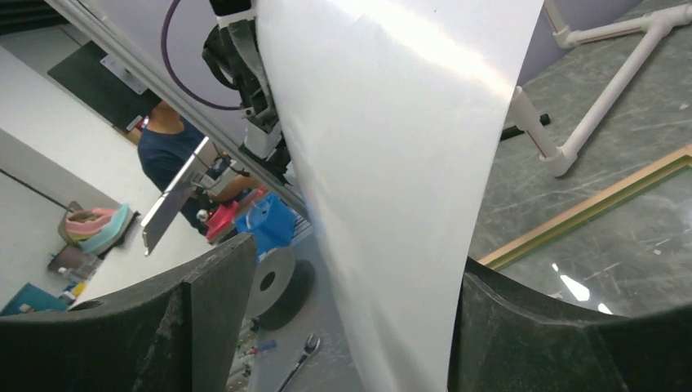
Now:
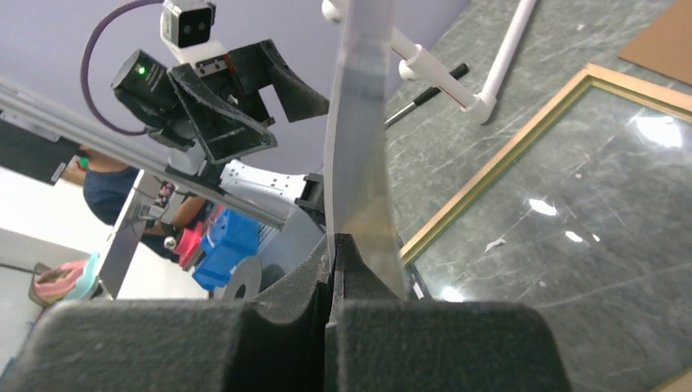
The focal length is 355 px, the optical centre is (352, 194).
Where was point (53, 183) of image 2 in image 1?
[127, 132]
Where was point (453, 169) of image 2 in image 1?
[516, 213]
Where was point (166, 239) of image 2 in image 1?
[200, 211]
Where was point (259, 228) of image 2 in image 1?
[297, 221]
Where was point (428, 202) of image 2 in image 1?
[483, 240]
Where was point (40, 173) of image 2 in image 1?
[118, 120]
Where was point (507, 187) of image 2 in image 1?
[574, 245]
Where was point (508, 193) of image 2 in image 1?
[574, 251]
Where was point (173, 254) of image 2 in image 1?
[202, 226]
